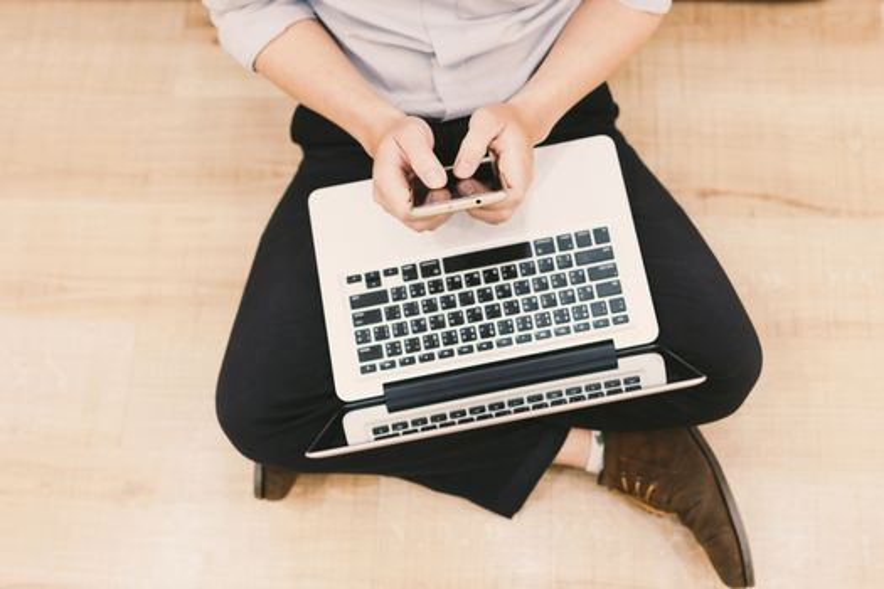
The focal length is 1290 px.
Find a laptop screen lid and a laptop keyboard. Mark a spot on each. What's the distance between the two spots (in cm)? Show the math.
Laptop screen lid: pixel (539, 396), depth ≈ 120.8 cm
Laptop keyboard: pixel (485, 302), depth ≈ 120.6 cm
Gap in the image plane ≈ 10.2 cm
Depth gap = 120.8 - 120.6 = 0.2 cm
Distance = √(gap in the image plane² + depth gap²) = √(10.2² + 0.2²) = 10.2 cm
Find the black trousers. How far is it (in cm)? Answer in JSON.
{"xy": [490, 455], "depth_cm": 134.5}
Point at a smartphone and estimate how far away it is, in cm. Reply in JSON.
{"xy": [457, 192], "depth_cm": 113.6}
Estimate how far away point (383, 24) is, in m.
1.187
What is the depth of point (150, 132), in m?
1.566
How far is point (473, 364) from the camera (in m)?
1.206
